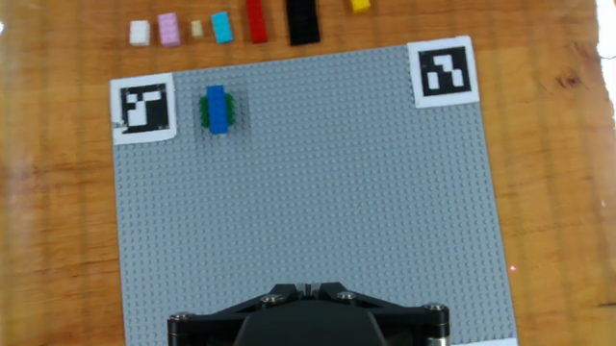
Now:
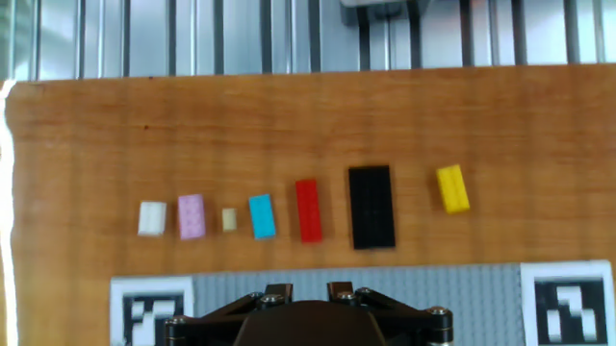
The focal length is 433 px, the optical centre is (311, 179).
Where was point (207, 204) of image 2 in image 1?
[180, 20]
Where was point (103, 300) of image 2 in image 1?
[104, 98]
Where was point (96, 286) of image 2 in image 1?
[99, 89]
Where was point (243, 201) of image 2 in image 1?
[206, 19]
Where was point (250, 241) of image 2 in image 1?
[214, 47]
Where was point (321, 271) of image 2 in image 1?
[268, 63]
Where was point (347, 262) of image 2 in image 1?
[286, 56]
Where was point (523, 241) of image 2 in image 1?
[409, 29]
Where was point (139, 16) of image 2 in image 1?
out of view
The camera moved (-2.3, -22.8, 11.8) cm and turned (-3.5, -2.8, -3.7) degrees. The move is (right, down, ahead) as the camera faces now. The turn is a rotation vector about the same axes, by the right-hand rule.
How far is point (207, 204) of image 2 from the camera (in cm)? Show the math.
Same point in image 1: (180, 20)
Lens distortion: small
Corrected for the turn = (180, 20) rotated by (3.5, 2.8, 3.7) degrees = (211, -16)
Parallax in y = -16 - 204 = -220 px
Pixels from centre = -16 - 179 = -195 px
Depth = (focal length * move down - pixels from centre * move ahead) / parallax = (433 * (-22.8) - (-195) * 11.8) / (-220) = (-9872.4 - (-2301)) / (-220) = -7571.4 / (-220) = 34.4 cm
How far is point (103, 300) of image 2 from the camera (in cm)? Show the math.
Same point in image 1: (104, 98)
Lens distortion: small
Corrected for the turn = (104, 98) rotated by (3.5, 2.8, 3.7) degrees = (133, 60)
Parallax in y = 60 - 300 = -240 px
Pixels from centre = 60 - 179 = -119 px
Depth = (focal length * move down - pixels from centre * move ahead) / parallax = (433 * (-22.8) - (-119) * 11.8) / (-240) = (-9872.4 - (-1404.2)) / (-240) = -8468.2 / (-240) = 35.3 cm
